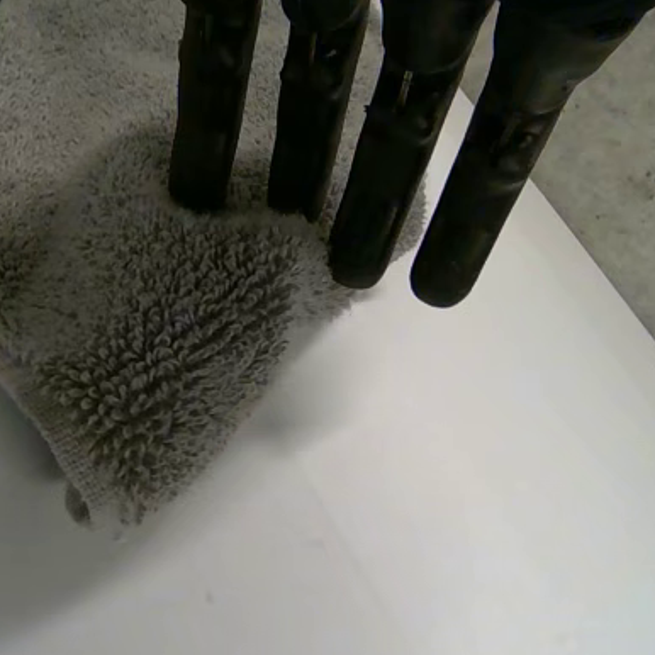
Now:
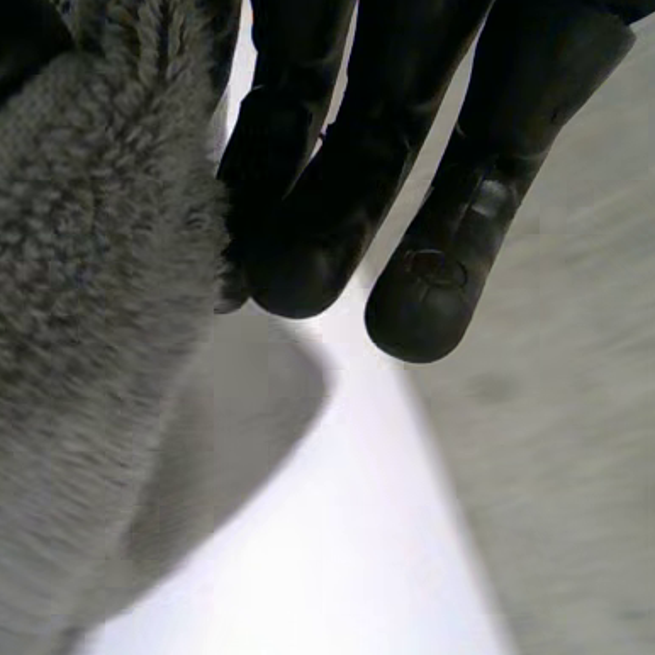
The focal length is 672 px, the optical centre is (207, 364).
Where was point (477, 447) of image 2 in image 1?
[644, 247]
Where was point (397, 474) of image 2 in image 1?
[579, 284]
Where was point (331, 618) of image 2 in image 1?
[588, 392]
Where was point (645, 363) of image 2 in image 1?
out of view
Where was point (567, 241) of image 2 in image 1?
out of view
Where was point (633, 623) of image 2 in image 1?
out of view
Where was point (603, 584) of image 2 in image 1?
out of view
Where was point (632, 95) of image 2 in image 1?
out of view
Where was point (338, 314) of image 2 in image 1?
hidden
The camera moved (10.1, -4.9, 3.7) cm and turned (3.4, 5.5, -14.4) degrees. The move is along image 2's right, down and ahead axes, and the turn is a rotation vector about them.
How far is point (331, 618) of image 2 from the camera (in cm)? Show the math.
Same point in image 1: (588, 392)
Lens distortion: small
Corrected for the turn = (588, 392) rotated by (-3.4, -5.5, 14.4) degrees = (487, 512)
Parallax in x = 487 - 331 = 156 px
Pixels from centre = 487 - 207 = 280 px
Depth = (focal length · move right - pixels from centre · move ahead) / parallax = (672 · 10.1 - 280 · 3.7) / 156 = (6787.2 - 1036) / 156 = 5751.2 / 156 = 36.9 cm
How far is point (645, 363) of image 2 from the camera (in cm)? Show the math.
Same point in image 1: out of view, so can't triangulate
Depth by eye ≈ 51.4 cm
